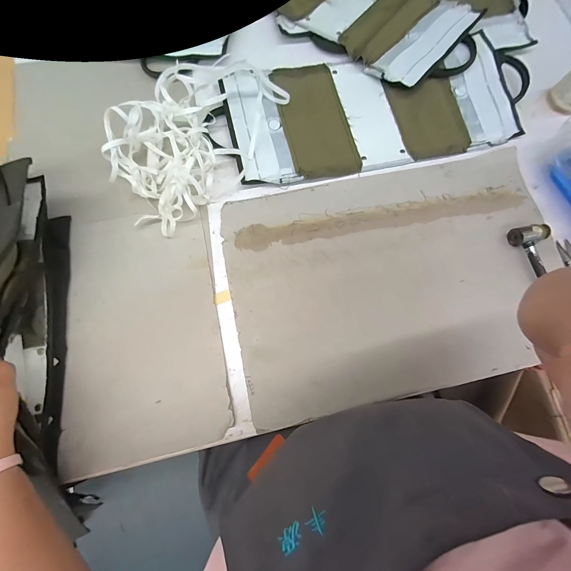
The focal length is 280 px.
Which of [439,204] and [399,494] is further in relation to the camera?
[439,204]

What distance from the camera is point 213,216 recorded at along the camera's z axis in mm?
464

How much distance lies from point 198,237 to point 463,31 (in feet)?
2.100

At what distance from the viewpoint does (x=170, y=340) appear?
41.0 cm

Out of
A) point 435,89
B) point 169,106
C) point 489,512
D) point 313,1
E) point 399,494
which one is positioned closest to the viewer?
point 489,512

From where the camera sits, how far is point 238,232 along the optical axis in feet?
1.503

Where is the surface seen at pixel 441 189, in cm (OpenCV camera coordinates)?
(27.7, -17.2, 49.6)

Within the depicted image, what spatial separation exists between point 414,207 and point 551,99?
0.370 metres

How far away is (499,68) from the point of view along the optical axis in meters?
0.540

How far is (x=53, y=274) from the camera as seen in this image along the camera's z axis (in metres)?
0.416

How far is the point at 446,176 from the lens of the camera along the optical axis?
0.503m

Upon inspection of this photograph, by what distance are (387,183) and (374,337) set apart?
27.3cm

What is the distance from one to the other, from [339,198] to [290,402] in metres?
0.339

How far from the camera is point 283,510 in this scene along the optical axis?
21.7 cm

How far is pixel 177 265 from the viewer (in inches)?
17.49

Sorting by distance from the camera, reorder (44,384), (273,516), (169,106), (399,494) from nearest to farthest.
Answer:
1. (399,494)
2. (273,516)
3. (44,384)
4. (169,106)

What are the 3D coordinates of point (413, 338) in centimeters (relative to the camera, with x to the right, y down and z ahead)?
(19.4, 8.0, 42.1)

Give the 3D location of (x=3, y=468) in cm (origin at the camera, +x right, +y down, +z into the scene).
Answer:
(-27.9, 18.2, 27.6)

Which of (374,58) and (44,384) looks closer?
(44,384)

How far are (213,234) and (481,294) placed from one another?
1.459 ft

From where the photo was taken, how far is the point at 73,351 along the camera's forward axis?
15.75 inches

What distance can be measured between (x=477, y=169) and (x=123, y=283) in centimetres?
62.9

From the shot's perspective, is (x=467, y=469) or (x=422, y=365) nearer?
(x=467, y=469)
